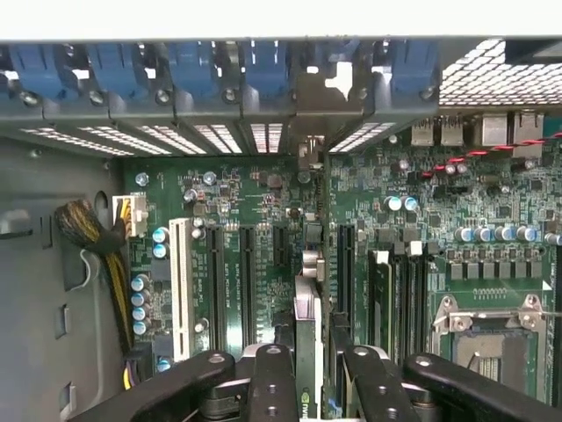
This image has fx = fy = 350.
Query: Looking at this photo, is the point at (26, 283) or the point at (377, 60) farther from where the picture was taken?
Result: The point at (26, 283).
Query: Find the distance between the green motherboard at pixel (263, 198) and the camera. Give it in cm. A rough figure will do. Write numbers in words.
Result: Twenty-two centimetres.
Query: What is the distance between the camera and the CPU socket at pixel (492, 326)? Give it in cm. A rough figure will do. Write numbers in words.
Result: Twenty-two centimetres.
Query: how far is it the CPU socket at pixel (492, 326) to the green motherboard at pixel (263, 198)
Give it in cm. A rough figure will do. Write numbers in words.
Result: Seventeen centimetres.
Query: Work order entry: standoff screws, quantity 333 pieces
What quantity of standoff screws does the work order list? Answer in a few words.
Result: 333 pieces
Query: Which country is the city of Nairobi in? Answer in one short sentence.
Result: Nairobi is in Kenya.
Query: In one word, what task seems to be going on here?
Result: Assembly
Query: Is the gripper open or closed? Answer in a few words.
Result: Closed on a card
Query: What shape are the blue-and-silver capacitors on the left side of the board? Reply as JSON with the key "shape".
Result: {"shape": "cylindrical"}
